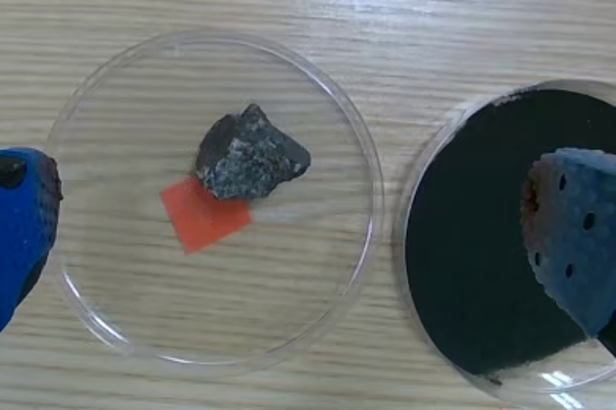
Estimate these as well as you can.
How much jaw opening does the small dark rock require (cm)?
2.4 cm

Find the distance between the small dark rock and the camera. Use cm.
16.3 cm

